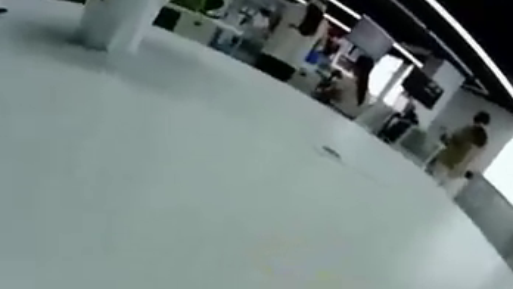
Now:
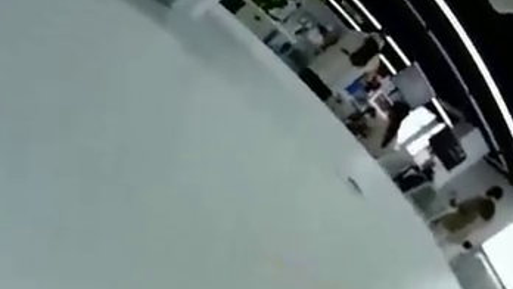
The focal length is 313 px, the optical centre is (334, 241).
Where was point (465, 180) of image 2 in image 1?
[449, 113]
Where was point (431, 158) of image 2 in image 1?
[409, 102]
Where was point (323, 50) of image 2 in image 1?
[271, 32]
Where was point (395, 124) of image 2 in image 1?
[363, 80]
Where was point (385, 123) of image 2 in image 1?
[353, 81]
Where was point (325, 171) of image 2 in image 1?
[300, 151]
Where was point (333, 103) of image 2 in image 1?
[298, 79]
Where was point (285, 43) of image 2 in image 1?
[233, 37]
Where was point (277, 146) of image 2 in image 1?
[246, 143]
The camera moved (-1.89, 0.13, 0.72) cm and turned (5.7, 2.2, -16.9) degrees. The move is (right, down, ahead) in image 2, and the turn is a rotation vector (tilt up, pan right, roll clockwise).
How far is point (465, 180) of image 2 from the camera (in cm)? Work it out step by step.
Same point in image 1: (449, 113)
Lens distortion: too large to triangulate
Depth by eye ≈ 658.5 cm
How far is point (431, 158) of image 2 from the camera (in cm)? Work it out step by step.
Same point in image 1: (409, 102)
Lens distortion: too large to triangulate
Depth by eye ≈ 368.6 cm
